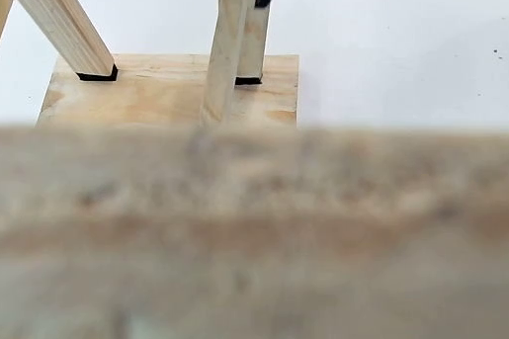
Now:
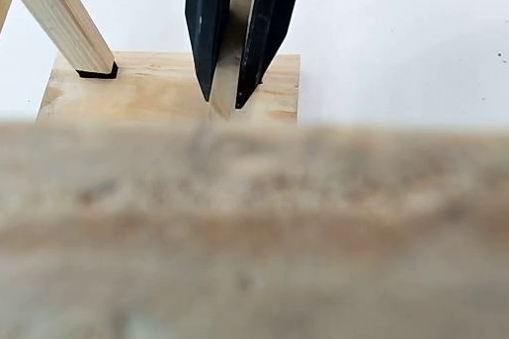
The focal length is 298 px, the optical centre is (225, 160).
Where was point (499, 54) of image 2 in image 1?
[495, 51]
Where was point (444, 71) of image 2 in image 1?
[439, 68]
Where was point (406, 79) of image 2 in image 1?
[402, 76]
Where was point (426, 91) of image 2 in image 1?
[421, 87]
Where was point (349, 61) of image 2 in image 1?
[345, 58]
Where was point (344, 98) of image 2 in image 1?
[340, 94]
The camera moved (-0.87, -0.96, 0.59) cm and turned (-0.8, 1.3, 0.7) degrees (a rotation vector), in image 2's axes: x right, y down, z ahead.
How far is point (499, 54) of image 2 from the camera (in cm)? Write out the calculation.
Same point in image 1: (495, 51)
Lens distortion: small
With the camera's turn undone = (495, 51) rotated by (0.8, -1.3, -0.7) degrees = (483, 45)
Shift in x = 483 - 499 = -16 px
Pixels from centre = 483 - 225 = 258 px
Depth = (focal length · move right - pixels from centre · move ahead) / shift = (298 · (-0.87) - 258 · 0.59) / (-16) = (-259.26 - 152.22) / (-16) = -411.48 / (-16) = 25.7 cm
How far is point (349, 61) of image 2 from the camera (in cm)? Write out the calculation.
Same point in image 1: (345, 58)
Lens distortion: small
With the camera's turn undone = (345, 58) rotated by (0.8, -1.3, -0.7) degrees = (337, 53)
Shift in x = 337 - 349 = -12 px
Pixels from centre = 337 - 225 = 112 px
Depth = (focal length · move right - pixels from centre · move ahead) / shift = (298 · (-0.87) - 112 · 0.59) / (-12) = (-259.26 - 66.08) / (-12) = -325.34 / (-12) = 27.1 cm
